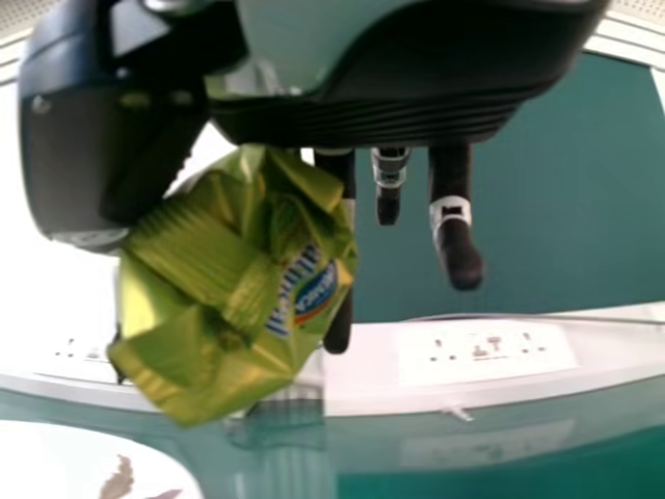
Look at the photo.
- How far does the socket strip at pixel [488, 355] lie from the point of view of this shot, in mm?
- About 467mm from the camera.
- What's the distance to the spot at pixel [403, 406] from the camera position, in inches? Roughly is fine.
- I'd estimate 17in.
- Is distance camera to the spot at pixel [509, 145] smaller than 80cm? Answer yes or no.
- Yes
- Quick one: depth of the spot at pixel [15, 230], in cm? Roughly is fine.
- I'd estimate 55cm.
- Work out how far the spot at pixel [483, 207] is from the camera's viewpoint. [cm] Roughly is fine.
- Close to 58cm.
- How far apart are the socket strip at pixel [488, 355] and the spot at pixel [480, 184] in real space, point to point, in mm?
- It's about 262mm.
